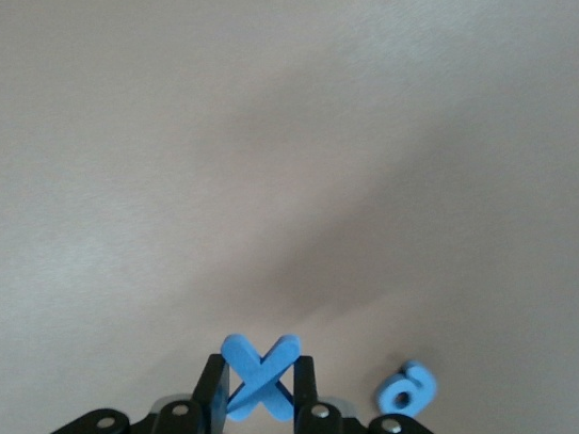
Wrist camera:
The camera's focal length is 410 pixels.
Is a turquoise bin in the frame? no
Compute the depth of the surface at 420,83 in camera coordinates. In millimetres, please. 218
Compare the blue X-shaped letter with the surface at 492,149: which one is closer to the camera? Don't guess: give 'skip' if it isn't shown. blue X-shaped letter
How far off is the surface at 144,52 from whoever took this picture? In millimetres, please. 205
